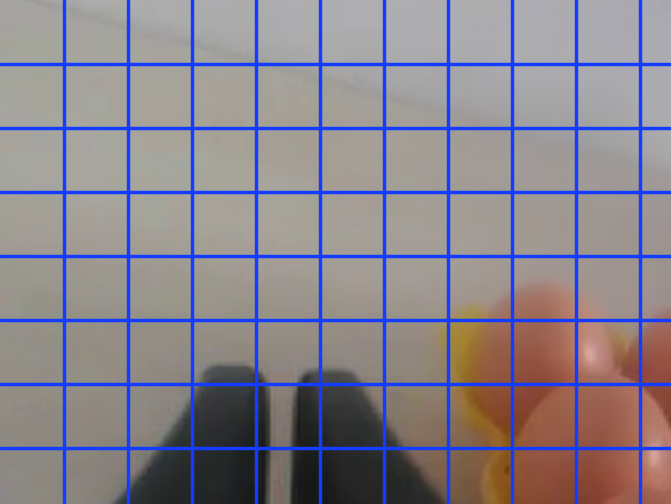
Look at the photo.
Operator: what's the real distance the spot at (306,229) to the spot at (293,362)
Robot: Roughly 4 inches.
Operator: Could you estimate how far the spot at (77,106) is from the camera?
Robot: Roughly 22 inches.
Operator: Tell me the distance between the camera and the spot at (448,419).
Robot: Roughly 17 inches.
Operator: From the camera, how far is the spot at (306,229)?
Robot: Roughly 20 inches.
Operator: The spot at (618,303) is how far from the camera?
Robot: Roughly 20 inches.
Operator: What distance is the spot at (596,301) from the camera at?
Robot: Roughly 20 inches.
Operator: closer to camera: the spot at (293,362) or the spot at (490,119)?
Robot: The spot at (293,362).
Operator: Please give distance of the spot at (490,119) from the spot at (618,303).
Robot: Roughly 6 inches.
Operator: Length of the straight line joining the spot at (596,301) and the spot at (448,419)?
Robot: Roughly 5 inches.
